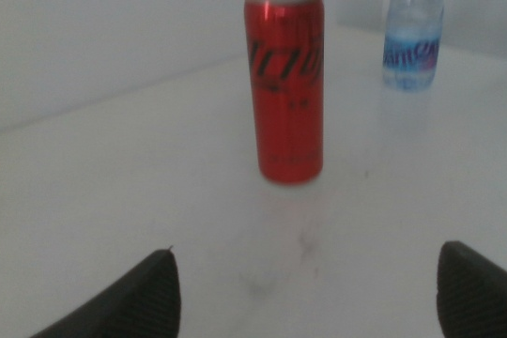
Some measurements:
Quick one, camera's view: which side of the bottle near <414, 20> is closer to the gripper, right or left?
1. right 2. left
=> 2. left
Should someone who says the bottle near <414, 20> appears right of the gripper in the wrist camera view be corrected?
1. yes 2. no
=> 2. no
